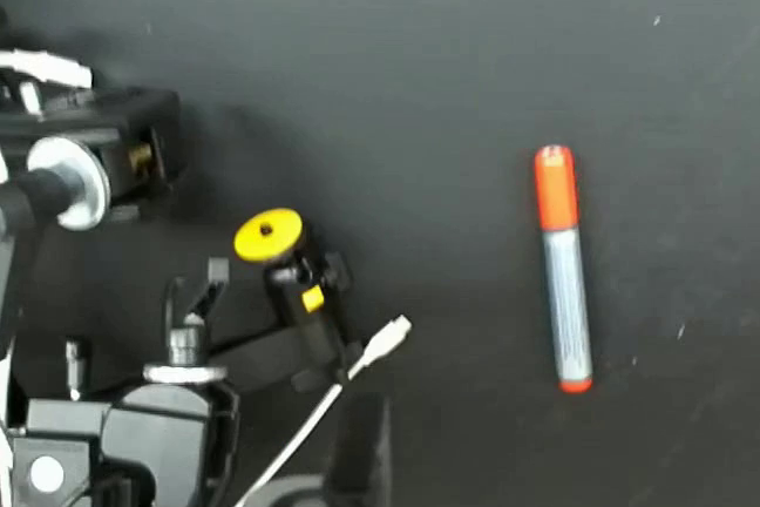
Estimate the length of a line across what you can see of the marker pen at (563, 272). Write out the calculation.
Real size ≈ 13.1 cm
Endpoints: (552, 145), (575, 393)
Size in the image = sqrt((575 - 552)^2 + (393 - 145)^2) = 249 px
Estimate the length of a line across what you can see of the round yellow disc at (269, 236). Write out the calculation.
Real size ≈ 3.4 cm
Endpoints: (233, 249), (302, 226)
Size in the image = sqrt((302 - 233)^2 + (249 - 226)^2) = 73 px
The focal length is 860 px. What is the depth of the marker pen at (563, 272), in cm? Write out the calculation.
Distance from the camera = focal length * real size / size in the image = 860 * 13.1 / 249 = 45.2 cm
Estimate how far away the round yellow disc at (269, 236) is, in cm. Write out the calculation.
Distance from the camera = focal length * real size / size in the image = 860 * 3.4 / 73 = 40.1 cm
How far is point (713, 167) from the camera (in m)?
0.41
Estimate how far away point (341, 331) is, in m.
0.47
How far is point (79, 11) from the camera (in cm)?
40.9
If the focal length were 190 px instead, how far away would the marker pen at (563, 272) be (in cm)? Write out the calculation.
Distance from the camera = focal length * real size / size in the image = 190 * 13.1 / 249 = 10.0 cm
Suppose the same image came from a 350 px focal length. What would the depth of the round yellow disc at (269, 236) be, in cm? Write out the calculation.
Distance from the camera = focal length * real size / size in the image = 350 * 3.4 / 73 = 16.3 cm
